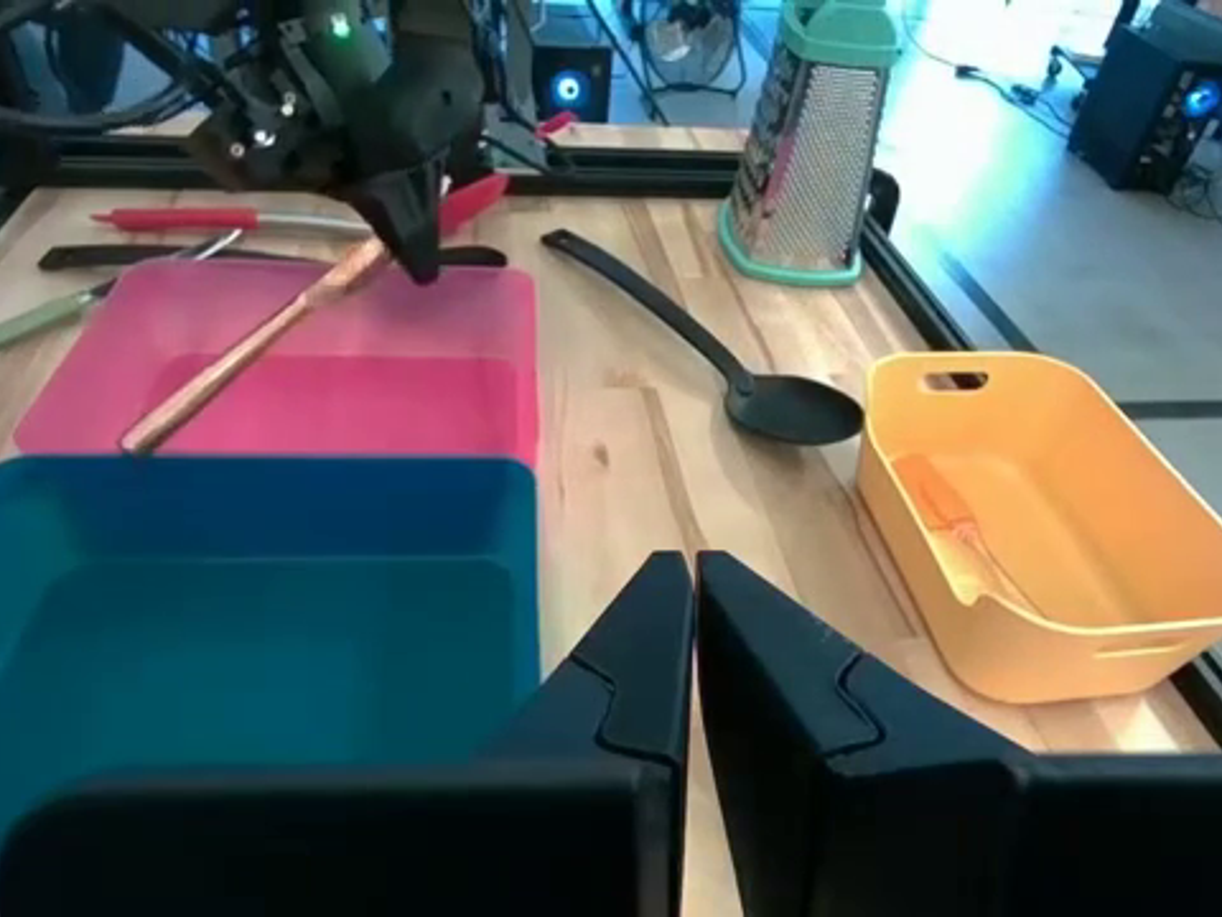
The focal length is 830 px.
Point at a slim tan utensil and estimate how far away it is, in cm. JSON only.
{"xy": [362, 258], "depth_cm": 44.2}
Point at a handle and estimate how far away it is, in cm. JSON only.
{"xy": [561, 240], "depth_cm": 68.9}
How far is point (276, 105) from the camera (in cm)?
37.2
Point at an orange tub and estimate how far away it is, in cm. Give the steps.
Position in the image: (1080, 574)
Opposite edges: (875, 366), (1162, 677)
Size in the image = sqrt((1162 - 875)^2 + (677 - 366)^2) = 423 px
Actual size: about 23.0 cm
Distance from the camera = focal length * actual size / size in the image = 830 * 23.0 / 423 = 45.1 cm
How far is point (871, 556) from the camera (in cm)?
47.7
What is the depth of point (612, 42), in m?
2.431
